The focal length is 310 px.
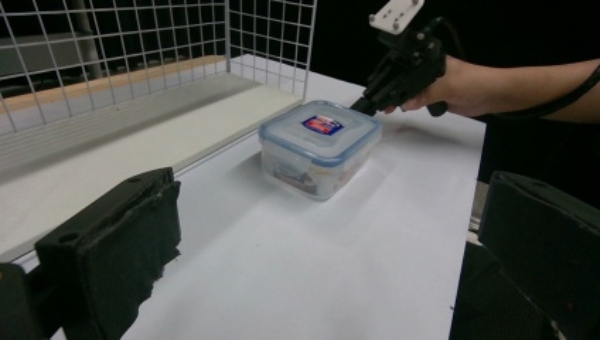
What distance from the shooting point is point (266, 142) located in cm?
28.9

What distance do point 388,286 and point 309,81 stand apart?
0.447 m

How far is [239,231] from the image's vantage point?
252 mm

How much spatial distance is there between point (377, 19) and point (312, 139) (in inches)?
6.33

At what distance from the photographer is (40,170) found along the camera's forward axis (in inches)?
10.31

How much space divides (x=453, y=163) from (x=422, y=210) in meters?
0.123

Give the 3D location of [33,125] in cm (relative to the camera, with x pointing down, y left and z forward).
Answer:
(-4.8, 28.4, 32.4)

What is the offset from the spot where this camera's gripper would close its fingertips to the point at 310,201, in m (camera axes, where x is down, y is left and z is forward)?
(0.022, 0.000, 0.179)

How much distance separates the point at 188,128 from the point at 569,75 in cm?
45.9

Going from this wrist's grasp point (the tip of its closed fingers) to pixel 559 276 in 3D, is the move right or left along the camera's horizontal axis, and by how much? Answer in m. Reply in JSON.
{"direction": "right", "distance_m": 0.047}

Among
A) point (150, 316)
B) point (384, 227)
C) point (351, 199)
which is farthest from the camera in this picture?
point (351, 199)

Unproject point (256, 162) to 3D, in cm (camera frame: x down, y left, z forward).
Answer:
(-0.9, 4.8, 33.8)

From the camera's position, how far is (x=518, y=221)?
76 mm

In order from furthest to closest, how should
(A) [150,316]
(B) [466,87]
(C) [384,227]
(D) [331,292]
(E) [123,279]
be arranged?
1. (B) [466,87]
2. (C) [384,227]
3. (D) [331,292]
4. (A) [150,316]
5. (E) [123,279]

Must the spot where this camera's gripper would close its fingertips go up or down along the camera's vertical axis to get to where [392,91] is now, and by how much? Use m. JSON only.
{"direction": "up", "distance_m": 0.099}

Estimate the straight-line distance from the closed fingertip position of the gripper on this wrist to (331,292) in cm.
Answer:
12.7

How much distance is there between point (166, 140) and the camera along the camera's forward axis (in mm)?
326

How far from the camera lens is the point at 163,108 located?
38.6cm

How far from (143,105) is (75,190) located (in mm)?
171

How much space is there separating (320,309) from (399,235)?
0.105 m

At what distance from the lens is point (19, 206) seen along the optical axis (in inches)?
8.92

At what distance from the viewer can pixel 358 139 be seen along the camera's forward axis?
29.9cm

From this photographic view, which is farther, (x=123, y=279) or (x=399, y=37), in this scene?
(x=399, y=37)

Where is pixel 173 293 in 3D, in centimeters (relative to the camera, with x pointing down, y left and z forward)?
(8.1, 8.3, 19.9)

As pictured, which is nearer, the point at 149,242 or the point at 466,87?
the point at 149,242

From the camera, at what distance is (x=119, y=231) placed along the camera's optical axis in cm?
6.5

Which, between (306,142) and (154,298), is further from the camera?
(306,142)
